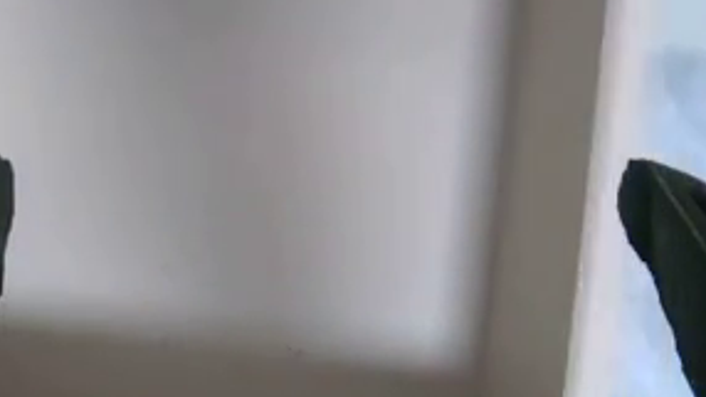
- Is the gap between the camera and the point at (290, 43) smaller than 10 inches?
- no
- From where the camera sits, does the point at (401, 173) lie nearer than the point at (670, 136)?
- yes
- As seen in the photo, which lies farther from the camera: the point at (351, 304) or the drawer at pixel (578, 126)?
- the point at (351, 304)
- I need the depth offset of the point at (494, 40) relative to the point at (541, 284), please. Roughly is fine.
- about 4 inches
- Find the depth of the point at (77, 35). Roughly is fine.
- about 19 inches
